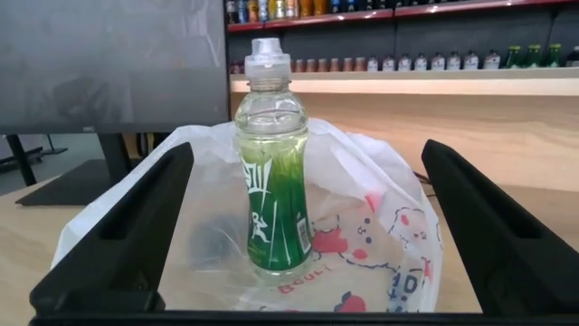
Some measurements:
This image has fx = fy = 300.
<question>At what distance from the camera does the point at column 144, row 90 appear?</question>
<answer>50.6 cm</answer>
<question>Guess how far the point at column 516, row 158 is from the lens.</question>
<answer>46.6 cm</answer>
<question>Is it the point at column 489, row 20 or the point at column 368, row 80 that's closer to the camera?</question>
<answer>the point at column 368, row 80</answer>
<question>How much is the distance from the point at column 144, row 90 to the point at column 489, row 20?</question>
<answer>180.9 cm</answer>
